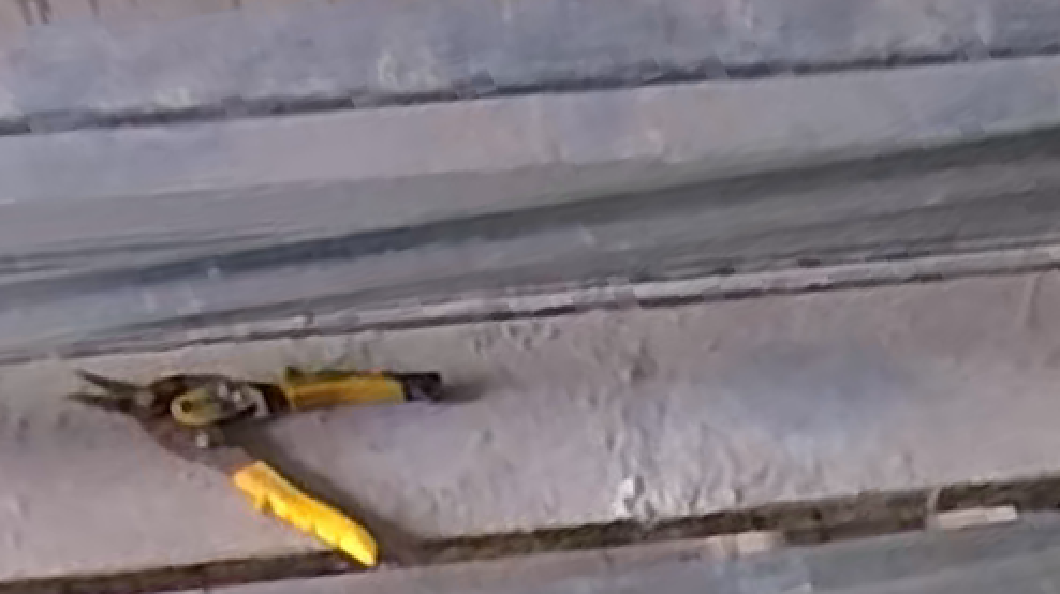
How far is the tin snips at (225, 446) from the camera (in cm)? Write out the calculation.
Edge pixels: (71, 397), (442, 381)
Physical span ≈ 24.4 cm
Apparent span = √((442 - 71)² + (397 - 381)²) = 371 px
Focal length ≈ 1620 px
Depth = focal length × physical span / apparent span = 1620 × 24.4 / 371 = 106.5 cm
